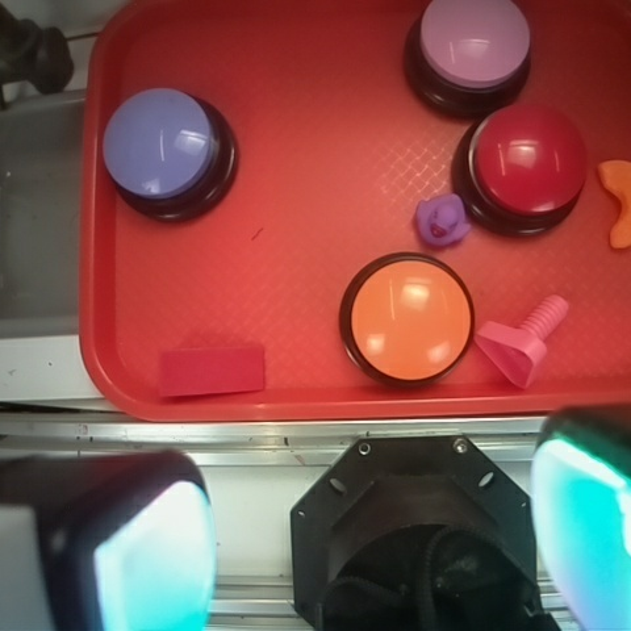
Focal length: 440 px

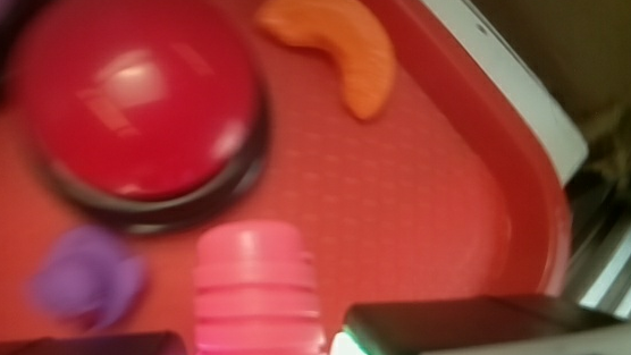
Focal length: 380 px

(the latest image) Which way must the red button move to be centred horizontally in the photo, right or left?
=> right
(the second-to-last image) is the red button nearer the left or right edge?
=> right
